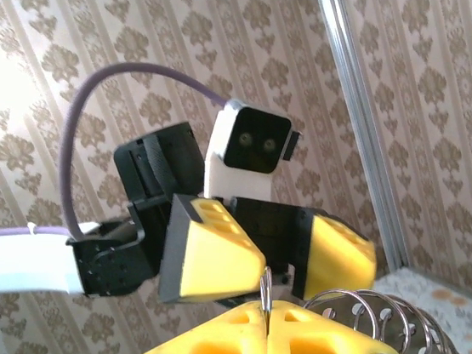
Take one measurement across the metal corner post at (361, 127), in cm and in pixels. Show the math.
Actual size ≈ 5.3 cm
Edges: (353, 129), (374, 124)
Size in the image = √((374 − 353)² + (129 − 124)²) = 22 px
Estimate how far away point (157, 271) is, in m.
0.288
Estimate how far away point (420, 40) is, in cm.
60.5
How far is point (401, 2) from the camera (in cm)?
61.2
